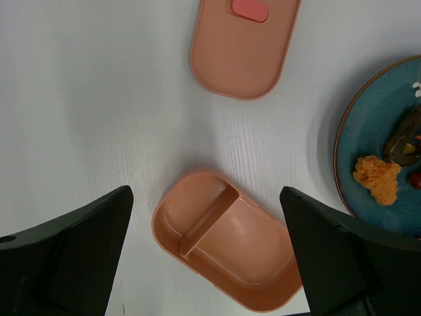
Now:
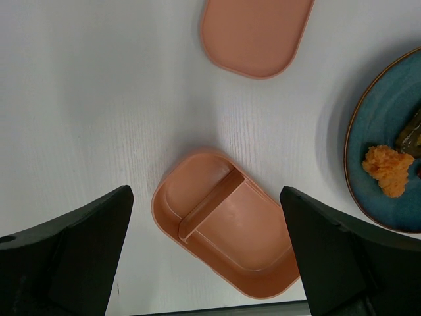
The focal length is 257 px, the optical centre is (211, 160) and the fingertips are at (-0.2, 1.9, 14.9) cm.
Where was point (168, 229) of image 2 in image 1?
[169, 246]
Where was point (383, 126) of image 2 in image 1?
[370, 137]
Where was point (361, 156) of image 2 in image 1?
[351, 167]
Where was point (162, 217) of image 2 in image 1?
[163, 235]
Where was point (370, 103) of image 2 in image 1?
[354, 116]
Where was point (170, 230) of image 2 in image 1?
[171, 247]
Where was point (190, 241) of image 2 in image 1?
[191, 257]
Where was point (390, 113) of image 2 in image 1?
[375, 124]
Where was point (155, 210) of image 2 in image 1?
[156, 229]
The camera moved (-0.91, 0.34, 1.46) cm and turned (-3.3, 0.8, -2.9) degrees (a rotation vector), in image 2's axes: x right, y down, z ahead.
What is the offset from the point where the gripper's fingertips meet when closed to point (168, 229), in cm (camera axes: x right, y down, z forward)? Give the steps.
In image 1: (169, 246)
Lens distortion: small
With the camera's turn undone = (169, 246) rotated by (3.3, -0.8, 2.9) degrees = (162, 228)
Shift in x = 162 − 168 = -6 px, too small to triangulate
Depth by eye ≈ 27.1 cm
Right of the camera = (x − centre x) × depth ÷ focal length = (168 − 211) × 27.1 ÷ 257 = -4.5 cm
Down from the camera = (y − centre y) × depth ÷ focal length = (229 − 160) × 27.1 ÷ 257 = 7.3 cm
Offset = (right, down, depth) − fingertips = (-4.5, 7.3, 27.1) − (-0.2, 1.9, 14.9) = (-4.3, 5.4, 12.2) cm
Between the fingers? no
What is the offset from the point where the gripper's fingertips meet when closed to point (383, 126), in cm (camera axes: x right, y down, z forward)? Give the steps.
In image 1: (370, 137)
Lens distortion: small
With the camera's turn undone = (370, 137) rotated by (3.3, -0.8, 2.9) degrees = (367, 130)
Shift in x = 367 − 383 = -16 px
Pixels from centre = 367 − 211 = 156 px
Depth = (focal length × move right − pixels from centre × move ahead) ÷ shift = (257 × (-0.91) − 156 × 1.46) ÷ (-16) = (-233.87 − 227.76) ÷ (-16) = -461.63 ÷ (-16) = 28.9 cm
Right of the camera ≈ 19.6 cm
Down from the camera ≈ -3.8 cm
Offset = (right, down, depth) − fingertips = (19.6, -3.8, 28.9) − (-0.2, 1.9, 14.9) = (19.8, -5.7, 14.0) cm
Between the fingers? no
